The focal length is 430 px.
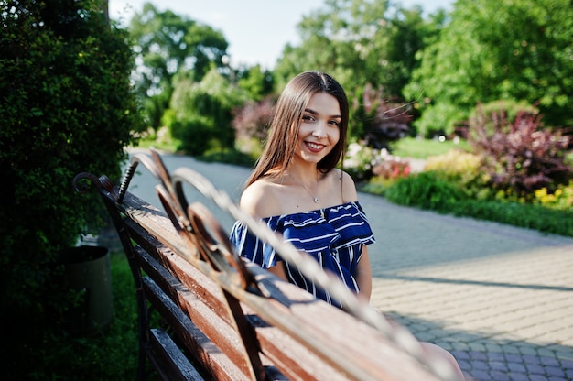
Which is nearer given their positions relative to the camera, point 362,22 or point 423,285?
point 423,285

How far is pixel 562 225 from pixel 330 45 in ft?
130

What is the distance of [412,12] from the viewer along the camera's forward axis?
149ft

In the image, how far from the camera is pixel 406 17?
4497cm

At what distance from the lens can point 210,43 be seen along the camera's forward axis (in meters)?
56.9

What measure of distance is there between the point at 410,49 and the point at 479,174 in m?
37.1

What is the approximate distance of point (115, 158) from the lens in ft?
11.4

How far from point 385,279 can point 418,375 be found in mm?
4629

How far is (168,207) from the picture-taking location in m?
1.12

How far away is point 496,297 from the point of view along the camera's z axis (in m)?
4.53

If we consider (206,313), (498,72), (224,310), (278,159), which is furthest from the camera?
(498,72)

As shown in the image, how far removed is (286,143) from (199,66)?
58520 mm

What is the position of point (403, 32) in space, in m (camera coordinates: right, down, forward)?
(11.96, -16.18, 44.22)

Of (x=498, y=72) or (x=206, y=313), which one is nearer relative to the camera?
(x=206, y=313)

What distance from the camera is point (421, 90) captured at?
299cm

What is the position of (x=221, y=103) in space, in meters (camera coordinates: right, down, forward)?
(-3.61, -4.84, 24.17)

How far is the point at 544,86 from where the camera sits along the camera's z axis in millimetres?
17594

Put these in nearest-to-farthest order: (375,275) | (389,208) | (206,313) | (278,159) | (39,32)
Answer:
(206,313) → (278,159) → (39,32) → (375,275) → (389,208)

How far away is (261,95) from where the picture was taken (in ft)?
135

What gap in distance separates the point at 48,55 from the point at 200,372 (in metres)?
2.16

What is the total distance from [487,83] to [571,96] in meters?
3.39

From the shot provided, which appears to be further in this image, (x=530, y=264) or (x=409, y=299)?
(x=530, y=264)

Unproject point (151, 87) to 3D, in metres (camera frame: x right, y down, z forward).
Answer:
(-15.89, -12.12, 50.81)
